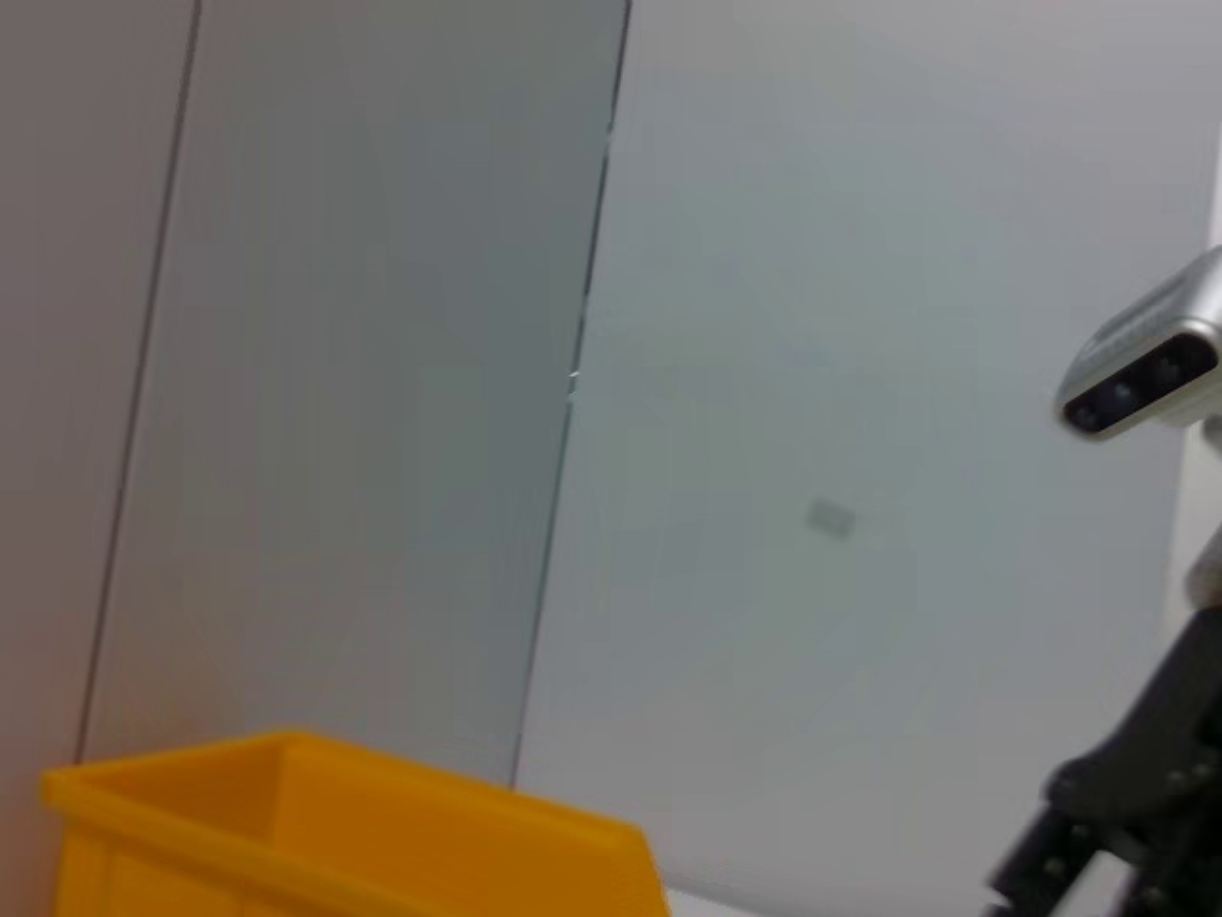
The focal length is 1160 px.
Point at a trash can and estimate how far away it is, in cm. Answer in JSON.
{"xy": [346, 841], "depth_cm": 51.4}
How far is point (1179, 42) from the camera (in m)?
0.722
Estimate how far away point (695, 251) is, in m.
0.812
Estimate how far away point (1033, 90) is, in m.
0.748
